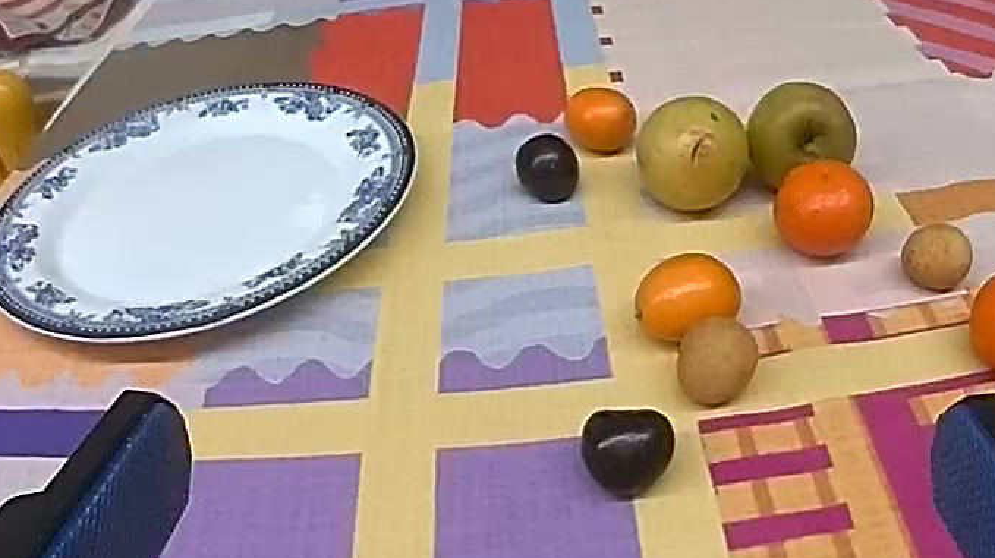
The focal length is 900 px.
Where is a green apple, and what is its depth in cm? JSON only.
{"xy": [793, 123], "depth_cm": 37.3}
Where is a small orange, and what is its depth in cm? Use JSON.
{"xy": [818, 202], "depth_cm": 34.0}
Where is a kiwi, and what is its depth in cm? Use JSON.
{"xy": [712, 355], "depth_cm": 28.5}
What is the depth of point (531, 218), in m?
0.394
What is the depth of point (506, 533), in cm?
25.5
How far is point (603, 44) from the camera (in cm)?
54.5
